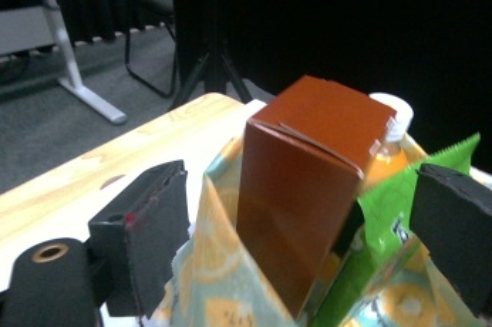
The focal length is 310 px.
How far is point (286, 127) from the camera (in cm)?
11.7
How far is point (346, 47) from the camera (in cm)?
116.0
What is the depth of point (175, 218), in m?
0.086
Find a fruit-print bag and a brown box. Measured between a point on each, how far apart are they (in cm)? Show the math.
Fruit-print bag: pixel (228, 307), depth ≈ 13.2 cm
Brown box: pixel (312, 134), depth ≈ 11.6 cm
Offset in the image plane ≈ 8.0 cm
Depth offset = 13.2 - 11.6 = 1.6 cm
Total distance = √(offset in the image plane² + depth offset²) = √(8.0² + 1.6²) = 8.2 cm
